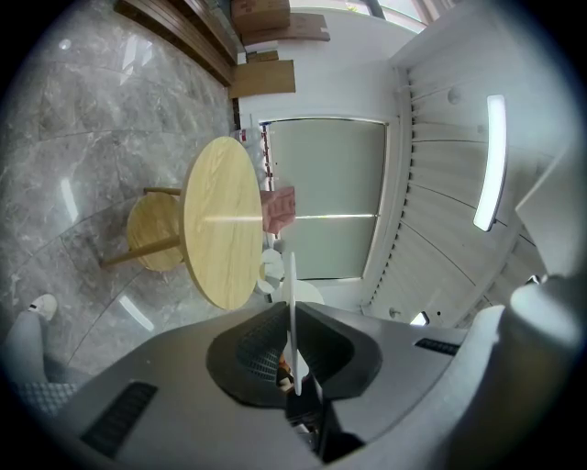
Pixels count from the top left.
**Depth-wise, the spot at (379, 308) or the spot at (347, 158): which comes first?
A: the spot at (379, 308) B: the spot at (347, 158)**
B

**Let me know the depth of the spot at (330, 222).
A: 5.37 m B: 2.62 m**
B

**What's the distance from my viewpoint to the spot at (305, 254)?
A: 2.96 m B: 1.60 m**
A

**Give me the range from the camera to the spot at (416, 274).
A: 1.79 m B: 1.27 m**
A

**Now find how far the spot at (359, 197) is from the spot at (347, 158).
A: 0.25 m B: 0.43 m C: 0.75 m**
C

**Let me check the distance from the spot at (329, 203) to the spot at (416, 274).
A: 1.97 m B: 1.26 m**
A

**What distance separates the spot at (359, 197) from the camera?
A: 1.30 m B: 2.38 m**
B

